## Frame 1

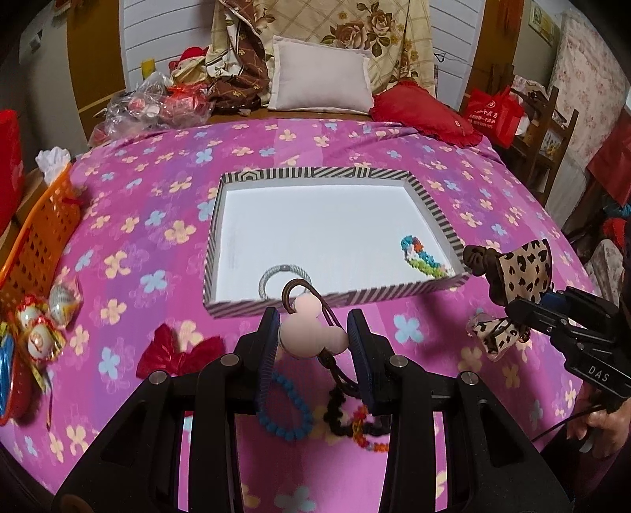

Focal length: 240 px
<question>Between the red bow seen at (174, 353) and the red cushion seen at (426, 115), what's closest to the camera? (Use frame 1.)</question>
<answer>That's the red bow.</answer>
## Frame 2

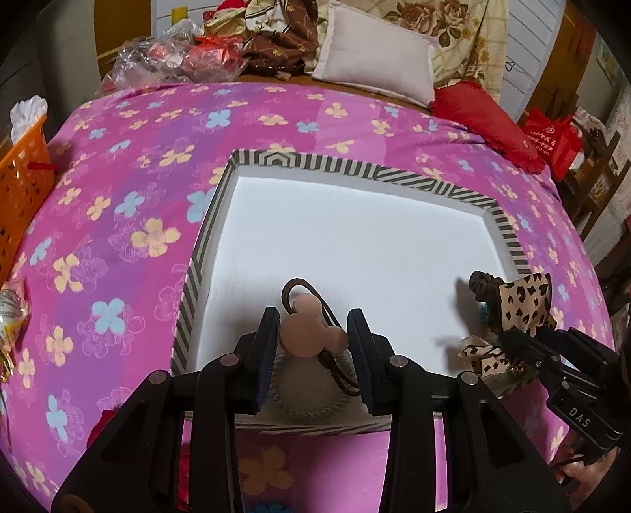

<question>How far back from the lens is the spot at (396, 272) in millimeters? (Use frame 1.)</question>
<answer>That's 303 millimeters.</answer>
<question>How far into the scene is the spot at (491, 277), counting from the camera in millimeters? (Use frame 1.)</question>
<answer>156 millimeters or so.</answer>
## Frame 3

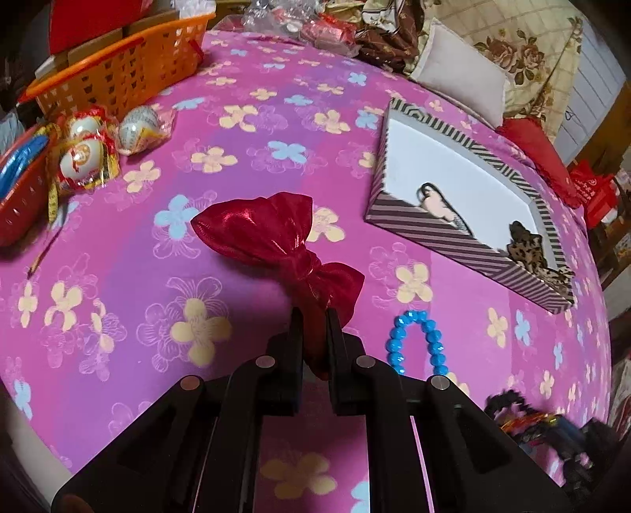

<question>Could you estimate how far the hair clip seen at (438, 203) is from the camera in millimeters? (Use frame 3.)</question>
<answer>The hair clip seen at (438, 203) sits about 210 millimeters away.</answer>
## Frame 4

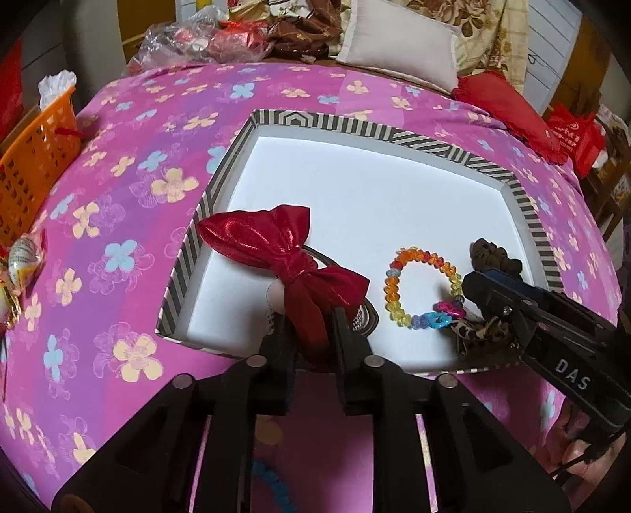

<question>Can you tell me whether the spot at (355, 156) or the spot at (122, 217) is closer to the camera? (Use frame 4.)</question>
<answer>the spot at (122, 217)</answer>
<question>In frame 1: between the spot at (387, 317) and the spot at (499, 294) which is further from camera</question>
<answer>The spot at (387, 317) is deeper.</answer>
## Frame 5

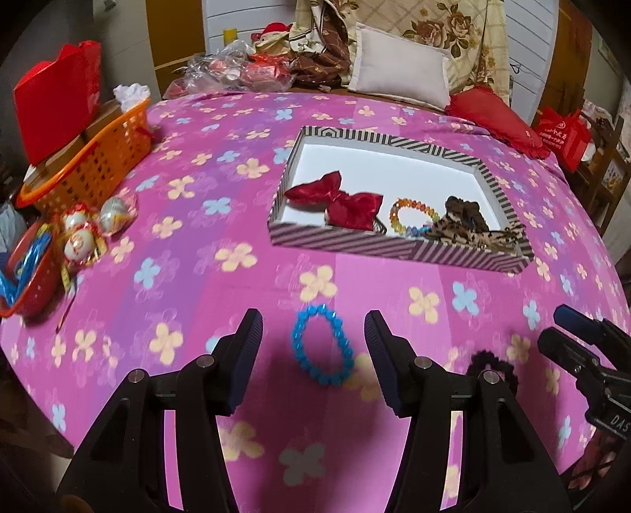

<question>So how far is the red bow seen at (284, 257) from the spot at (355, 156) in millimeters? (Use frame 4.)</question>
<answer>That's roughly 169 millimeters.</answer>
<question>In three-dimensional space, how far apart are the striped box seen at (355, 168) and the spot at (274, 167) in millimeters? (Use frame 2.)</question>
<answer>About 82 millimeters, straight-line.</answer>
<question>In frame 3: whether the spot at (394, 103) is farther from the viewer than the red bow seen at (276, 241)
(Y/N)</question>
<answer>Y</answer>
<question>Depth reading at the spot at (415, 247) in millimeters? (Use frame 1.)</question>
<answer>The spot at (415, 247) sits about 324 millimeters away.</answer>
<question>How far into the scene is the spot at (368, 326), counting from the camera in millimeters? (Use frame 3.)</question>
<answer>Around 156 millimeters.</answer>
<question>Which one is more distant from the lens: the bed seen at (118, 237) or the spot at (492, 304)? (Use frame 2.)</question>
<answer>The bed seen at (118, 237), it's more distant.</answer>
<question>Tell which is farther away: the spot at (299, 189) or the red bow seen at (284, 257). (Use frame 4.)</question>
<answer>The spot at (299, 189) is farther.</answer>
